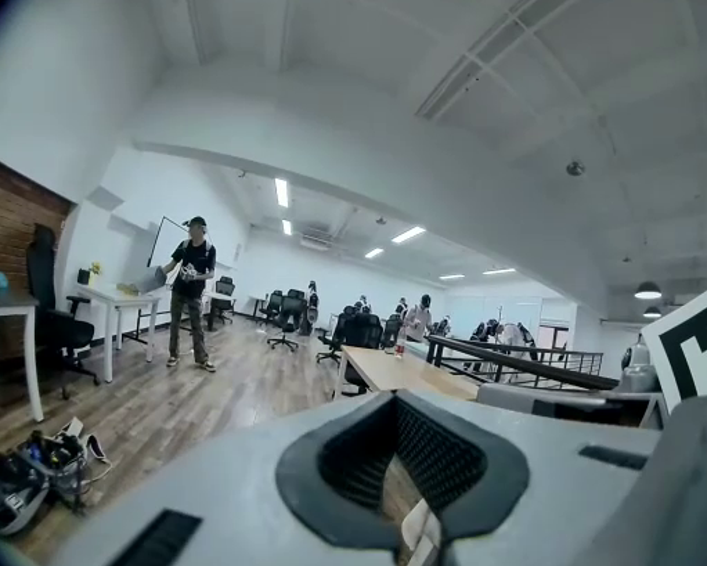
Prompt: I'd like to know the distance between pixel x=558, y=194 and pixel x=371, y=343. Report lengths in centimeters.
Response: 392.6 cm

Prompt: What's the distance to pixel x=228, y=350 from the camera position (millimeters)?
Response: 3312 mm

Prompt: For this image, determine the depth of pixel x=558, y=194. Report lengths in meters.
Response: 2.350 m

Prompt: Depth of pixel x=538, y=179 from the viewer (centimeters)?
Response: 230.8 cm

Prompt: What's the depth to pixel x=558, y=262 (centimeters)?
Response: 262.3 cm

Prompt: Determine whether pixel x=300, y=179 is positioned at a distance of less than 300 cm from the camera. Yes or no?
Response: yes

